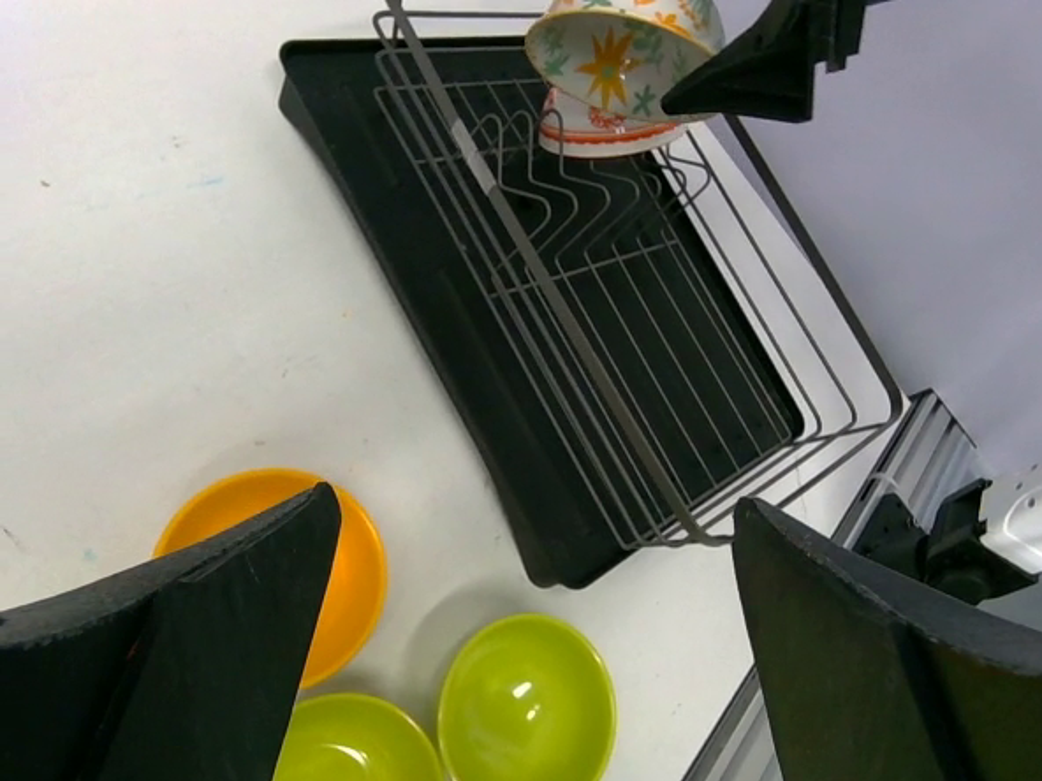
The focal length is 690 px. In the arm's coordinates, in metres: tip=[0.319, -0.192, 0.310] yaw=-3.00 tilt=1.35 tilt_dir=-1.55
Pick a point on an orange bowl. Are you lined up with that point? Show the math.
Orange bowl: pixel (240, 496)
Where the gripper would land if it went straight down: (292, 651)
Gap right in the picture ≈ -0.046 m
Gap up in the picture ≈ 0.068 m
Picture right, in the arm's axes = (cos(yaw), sin(yaw)) = (cos(-3.00), sin(-3.00)) = (-0.990, -0.141)
Picture up, in the arm's axes = (-sin(yaw), cos(yaw)) = (0.141, -0.990)
Move = gap right × picture right + gap up × picture up = -0.046 × (-0.990, -0.141) + 0.068 × (0.141, -0.990) = (0.055, -0.061) m
New position = tip + move = (0.319, -0.192) + (0.055, -0.061) = (0.374, -0.253) m
Length of the move = √(0.055² + (-0.061)²) = 0.082 m
Lined up (within 0.02 m)? 0.082 ≥ 0.02, so no
